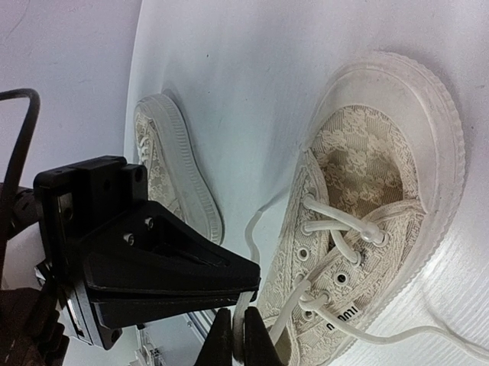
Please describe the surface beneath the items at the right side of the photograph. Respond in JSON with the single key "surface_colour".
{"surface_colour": "white"}
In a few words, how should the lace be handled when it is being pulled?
Grip it firmly and pull gently.
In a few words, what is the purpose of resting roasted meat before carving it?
To help it retain its juices.
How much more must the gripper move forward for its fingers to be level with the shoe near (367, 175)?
Approx. 6.0 cm.
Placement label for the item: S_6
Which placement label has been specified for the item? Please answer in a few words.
S_6
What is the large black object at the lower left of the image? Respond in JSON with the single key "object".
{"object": "robotic gripper"}
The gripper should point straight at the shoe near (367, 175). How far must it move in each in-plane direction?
Right by 6.8 cm; up by 3.2 cm.
